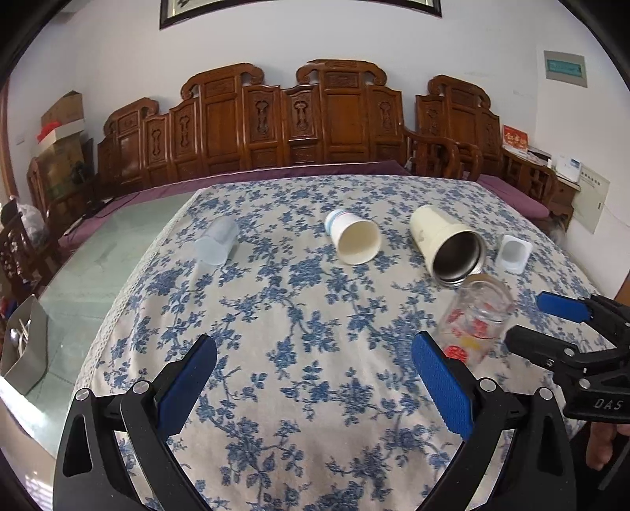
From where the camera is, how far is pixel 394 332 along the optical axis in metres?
0.259

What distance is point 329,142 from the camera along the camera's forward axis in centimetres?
122.8

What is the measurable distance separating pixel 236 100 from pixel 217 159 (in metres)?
0.370

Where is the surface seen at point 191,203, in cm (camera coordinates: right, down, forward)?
(-34.2, -17.9, 59.8)

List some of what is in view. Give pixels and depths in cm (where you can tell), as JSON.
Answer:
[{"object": "paper cup", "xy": [354, 239], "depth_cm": 34.4}, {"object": "small white container", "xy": [513, 253], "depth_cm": 31.9}, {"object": "clear plastic cup", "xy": [217, 244]}, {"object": "cream steel-lined tumbler", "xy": [449, 248], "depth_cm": 31.8}]

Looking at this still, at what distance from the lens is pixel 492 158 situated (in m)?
1.216

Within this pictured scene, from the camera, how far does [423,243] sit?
0.329 m

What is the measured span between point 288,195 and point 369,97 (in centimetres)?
102.5

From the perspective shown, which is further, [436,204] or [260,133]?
[260,133]

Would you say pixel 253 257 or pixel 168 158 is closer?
pixel 253 257

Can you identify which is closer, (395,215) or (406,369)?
(406,369)

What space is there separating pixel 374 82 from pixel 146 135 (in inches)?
57.32

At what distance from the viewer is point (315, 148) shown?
123.8 cm

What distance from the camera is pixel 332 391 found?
0.206 meters

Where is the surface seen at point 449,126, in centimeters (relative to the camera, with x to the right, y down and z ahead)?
(84.9, -88.5, 116.3)

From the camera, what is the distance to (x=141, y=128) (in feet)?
3.556

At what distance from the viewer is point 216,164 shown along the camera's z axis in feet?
4.077

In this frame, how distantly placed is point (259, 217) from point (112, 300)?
34.2cm
